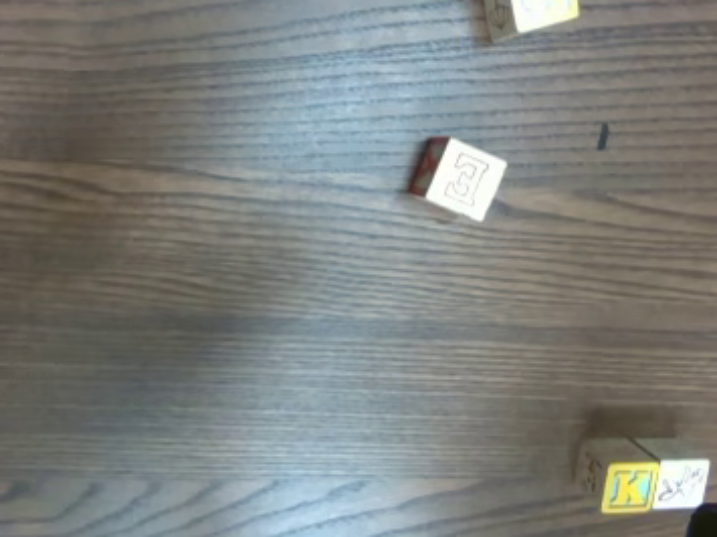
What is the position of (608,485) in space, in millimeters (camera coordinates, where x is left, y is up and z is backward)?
(-134, -117, -351)

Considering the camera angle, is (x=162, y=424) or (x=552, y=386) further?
(x=552, y=386)

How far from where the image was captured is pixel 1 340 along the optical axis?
308mm

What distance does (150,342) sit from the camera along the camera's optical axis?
1.057 ft

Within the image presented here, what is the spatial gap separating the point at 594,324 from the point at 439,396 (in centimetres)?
9.5

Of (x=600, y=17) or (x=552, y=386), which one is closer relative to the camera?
(x=600, y=17)

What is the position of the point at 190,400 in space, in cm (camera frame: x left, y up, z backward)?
(8.7, -6.8, -33.2)

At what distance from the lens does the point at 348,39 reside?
31.4cm

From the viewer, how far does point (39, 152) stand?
0.297m

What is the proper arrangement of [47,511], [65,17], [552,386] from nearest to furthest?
[65,17] → [47,511] → [552,386]

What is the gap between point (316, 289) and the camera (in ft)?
1.092

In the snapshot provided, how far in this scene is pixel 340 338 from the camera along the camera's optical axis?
340mm

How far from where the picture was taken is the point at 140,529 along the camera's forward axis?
1.114ft

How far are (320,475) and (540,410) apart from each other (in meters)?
0.129

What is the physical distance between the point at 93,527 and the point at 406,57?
29.0 centimetres

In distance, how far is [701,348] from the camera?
381 mm

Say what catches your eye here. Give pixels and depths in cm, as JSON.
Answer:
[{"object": "cream block", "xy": [681, 485], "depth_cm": 36.0}]

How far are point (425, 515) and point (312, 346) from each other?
12.3 centimetres
